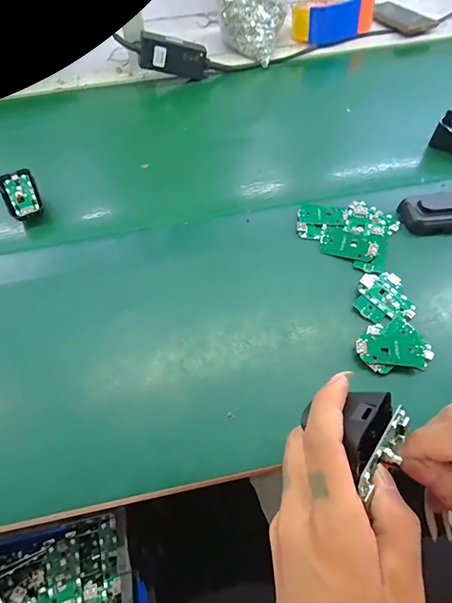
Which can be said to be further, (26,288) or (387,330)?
(26,288)

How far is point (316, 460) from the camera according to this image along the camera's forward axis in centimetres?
17.2

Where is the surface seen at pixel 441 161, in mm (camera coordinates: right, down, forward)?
(315, -205, 536)

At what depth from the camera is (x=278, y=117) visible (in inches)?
30.46

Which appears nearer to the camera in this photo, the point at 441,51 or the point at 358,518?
the point at 358,518

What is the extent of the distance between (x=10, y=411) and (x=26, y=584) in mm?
175

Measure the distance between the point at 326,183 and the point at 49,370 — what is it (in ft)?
2.239

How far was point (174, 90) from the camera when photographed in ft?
2.287

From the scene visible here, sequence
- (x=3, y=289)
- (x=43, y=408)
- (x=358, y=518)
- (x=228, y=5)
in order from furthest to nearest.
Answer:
(x=228, y=5) → (x=3, y=289) → (x=43, y=408) → (x=358, y=518)

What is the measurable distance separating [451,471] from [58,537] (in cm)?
37.9

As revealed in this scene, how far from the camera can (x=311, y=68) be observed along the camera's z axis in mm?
763

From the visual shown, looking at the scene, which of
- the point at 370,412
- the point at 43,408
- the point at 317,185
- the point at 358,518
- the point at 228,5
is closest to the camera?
the point at 358,518

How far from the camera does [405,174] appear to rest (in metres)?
0.525

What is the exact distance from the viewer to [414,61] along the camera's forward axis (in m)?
0.763

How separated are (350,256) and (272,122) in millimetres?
476

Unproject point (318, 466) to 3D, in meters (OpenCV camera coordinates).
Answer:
(0.043, 0.077, 0.171)

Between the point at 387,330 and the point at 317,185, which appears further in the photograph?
the point at 317,185

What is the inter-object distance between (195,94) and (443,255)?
1.756ft

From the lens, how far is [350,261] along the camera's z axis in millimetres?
427

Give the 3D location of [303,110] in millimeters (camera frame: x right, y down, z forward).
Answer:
(167, -411, 787)

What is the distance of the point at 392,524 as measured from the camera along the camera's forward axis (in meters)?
0.175

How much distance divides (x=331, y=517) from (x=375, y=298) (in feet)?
0.914

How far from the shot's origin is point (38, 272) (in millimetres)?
426
